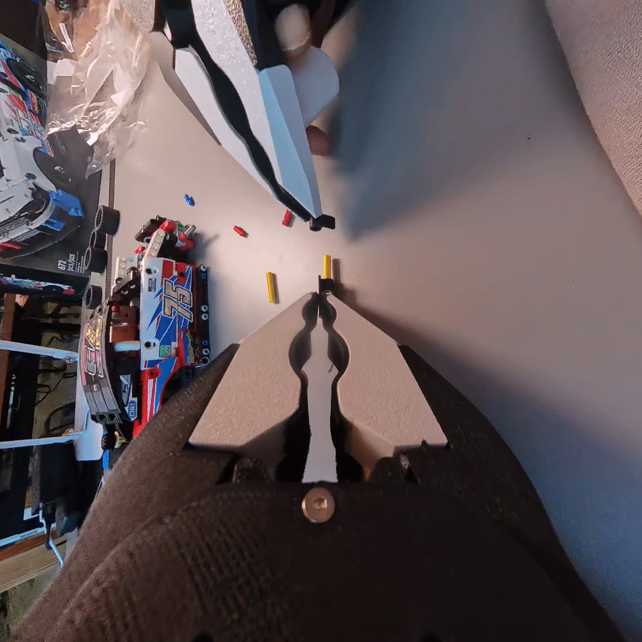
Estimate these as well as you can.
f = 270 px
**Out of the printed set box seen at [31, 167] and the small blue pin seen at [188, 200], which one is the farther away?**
the printed set box

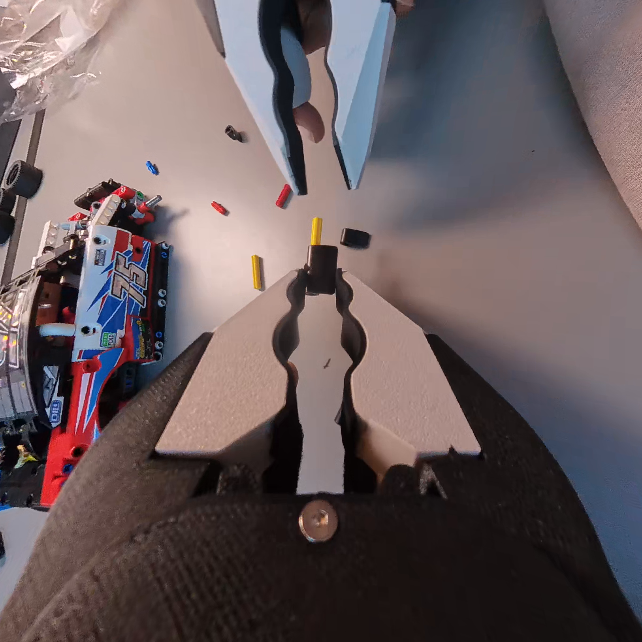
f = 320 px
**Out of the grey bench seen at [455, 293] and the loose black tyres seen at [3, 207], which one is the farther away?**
the loose black tyres

